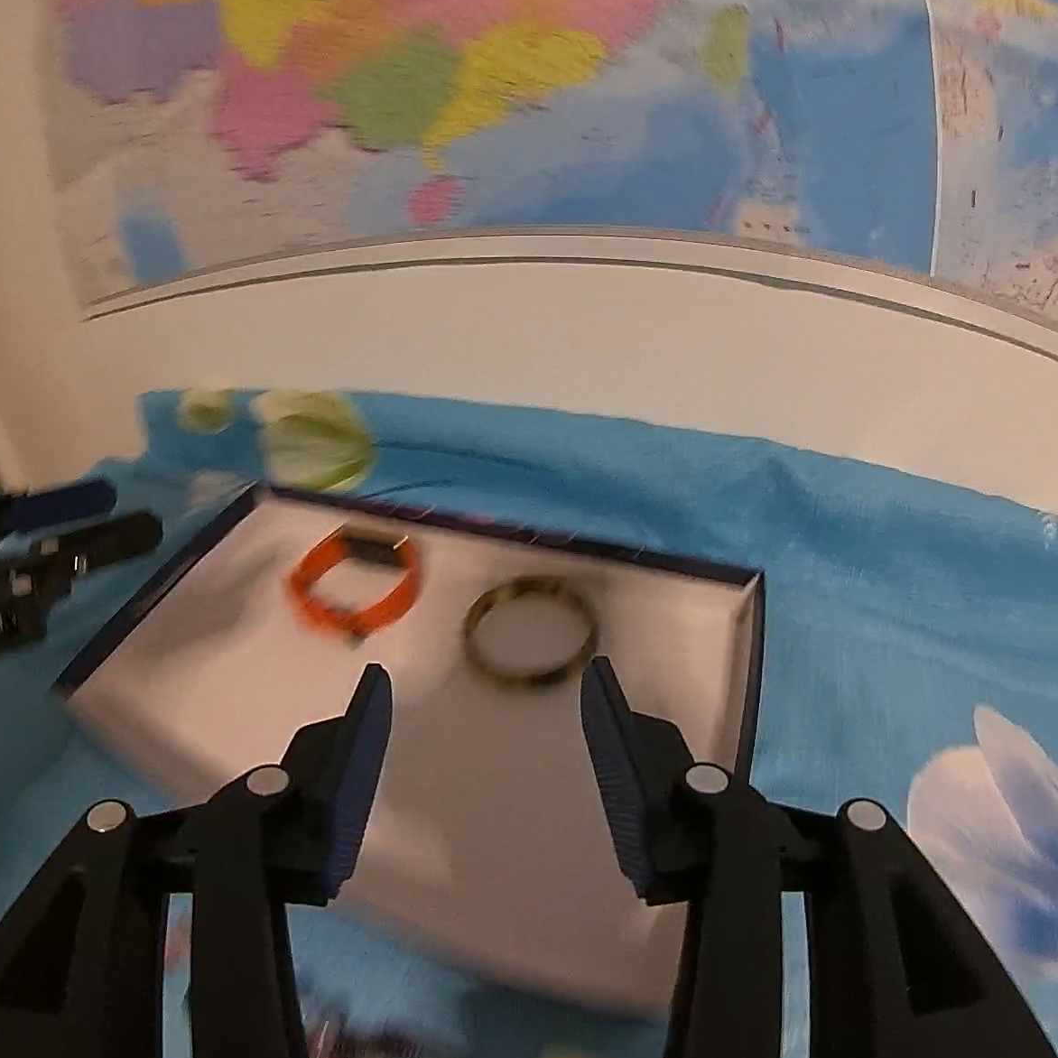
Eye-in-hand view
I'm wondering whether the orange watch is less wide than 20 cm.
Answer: Yes.
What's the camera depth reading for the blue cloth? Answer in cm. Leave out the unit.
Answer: 20.4
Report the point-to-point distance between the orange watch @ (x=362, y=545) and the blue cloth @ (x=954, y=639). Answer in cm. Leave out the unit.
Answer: 32.3
